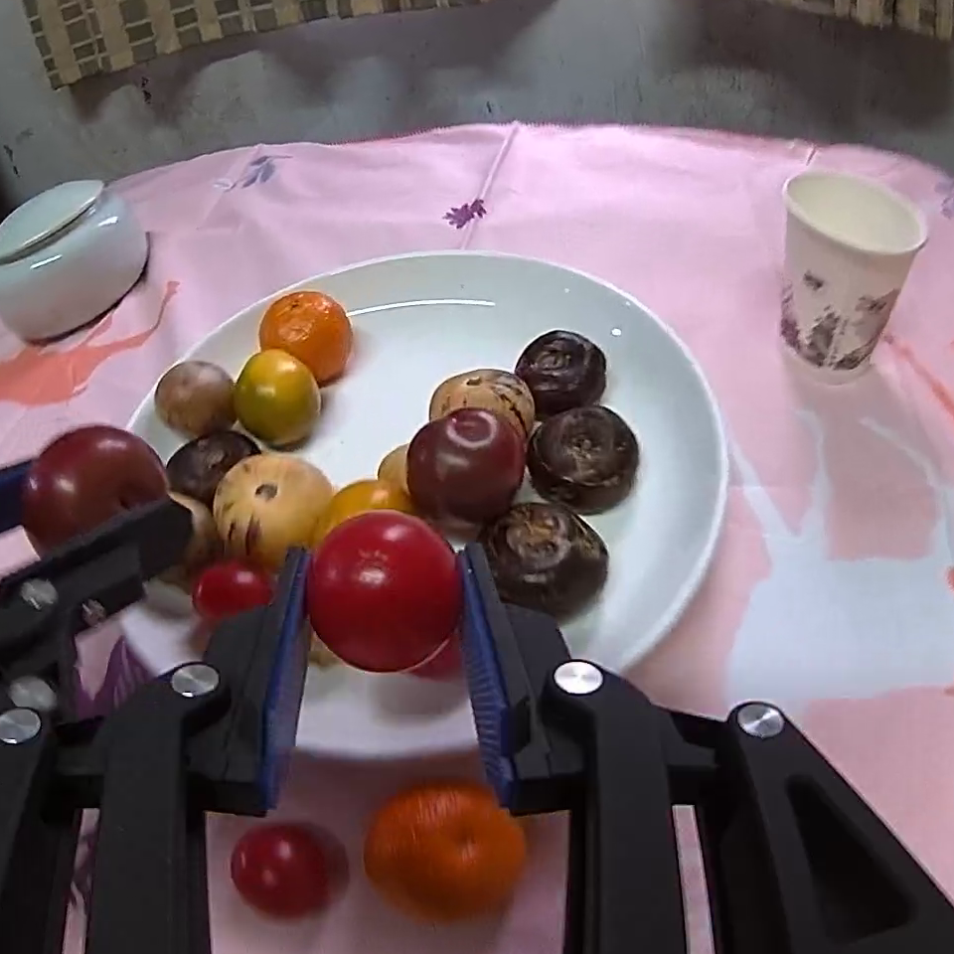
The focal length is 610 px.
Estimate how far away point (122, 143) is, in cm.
107.8
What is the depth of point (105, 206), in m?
0.405
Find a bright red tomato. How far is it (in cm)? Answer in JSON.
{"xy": [385, 591], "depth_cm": 10.3}
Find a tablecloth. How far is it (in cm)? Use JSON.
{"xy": [845, 606], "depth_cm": 16.5}
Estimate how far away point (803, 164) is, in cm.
36.2
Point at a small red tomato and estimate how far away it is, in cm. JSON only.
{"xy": [285, 867], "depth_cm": 13.6}
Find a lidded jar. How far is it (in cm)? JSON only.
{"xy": [65, 258], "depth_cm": 37.8}
